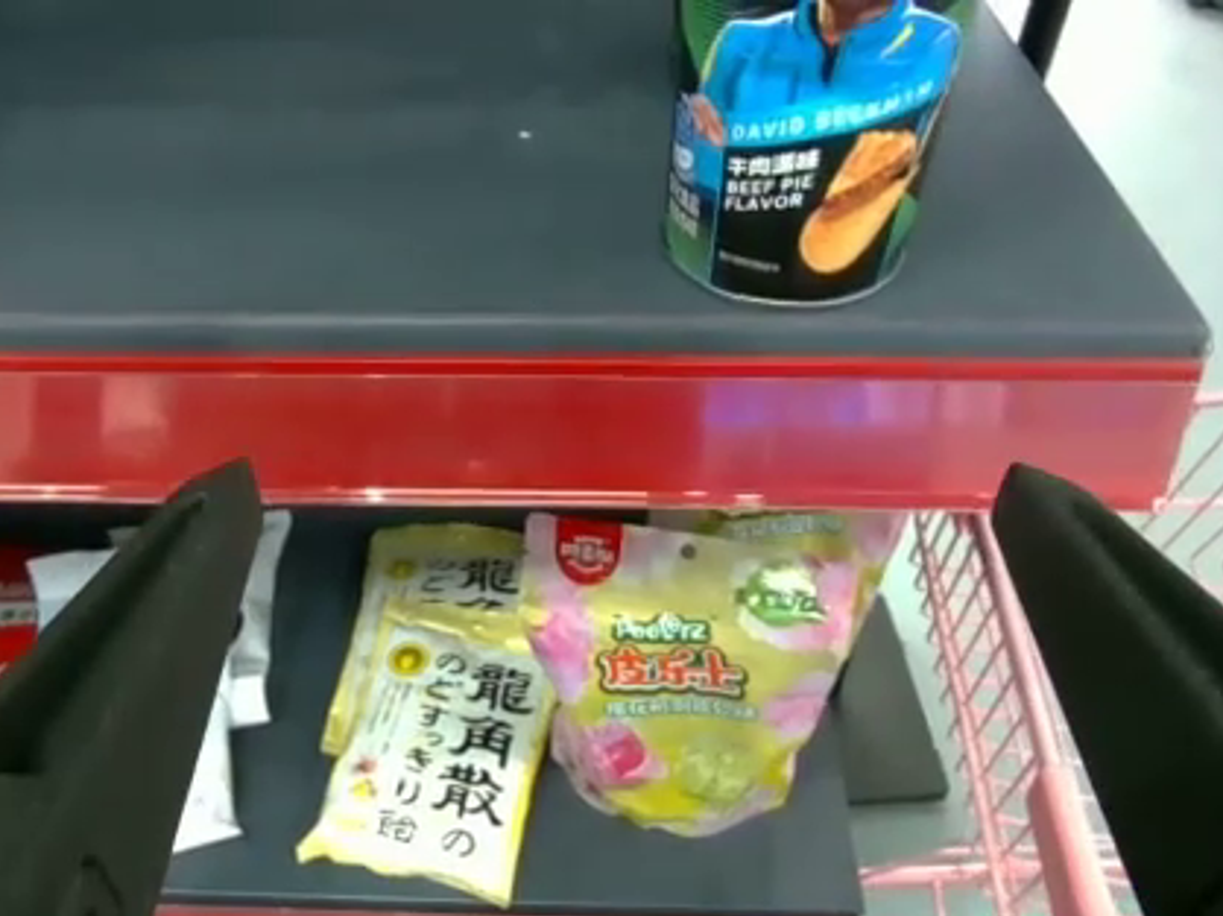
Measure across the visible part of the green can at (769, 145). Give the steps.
Physical size ≈ 6.0 cm
Endpoints: (670, 138), (926, 157)
Size in the image = √((926 − 670)² + (157 − 138)²) = 257 px
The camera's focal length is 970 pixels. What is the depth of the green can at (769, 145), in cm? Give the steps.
Distance from the camera = focal length × physical size ÷ size in the image = 970 × 6.0 ÷ 257 = 22.6 cm
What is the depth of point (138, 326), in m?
0.25
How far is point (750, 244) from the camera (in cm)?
23.3
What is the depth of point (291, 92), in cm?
35.3
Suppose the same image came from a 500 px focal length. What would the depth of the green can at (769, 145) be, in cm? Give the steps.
Distance from the camera = focal length × physical size ÷ size in the image = 500 × 6.0 ÷ 257 = 11.7 cm
